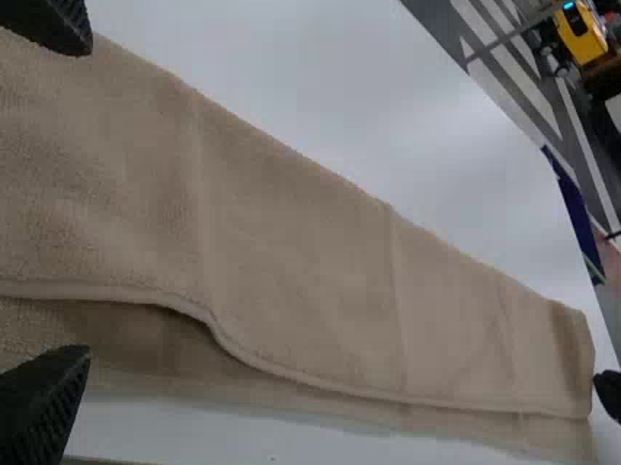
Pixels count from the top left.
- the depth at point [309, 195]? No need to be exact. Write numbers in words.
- thirty-nine centimetres
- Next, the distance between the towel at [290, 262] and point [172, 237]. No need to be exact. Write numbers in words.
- nine centimetres
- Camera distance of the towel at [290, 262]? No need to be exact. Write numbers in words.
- thirty-six centimetres
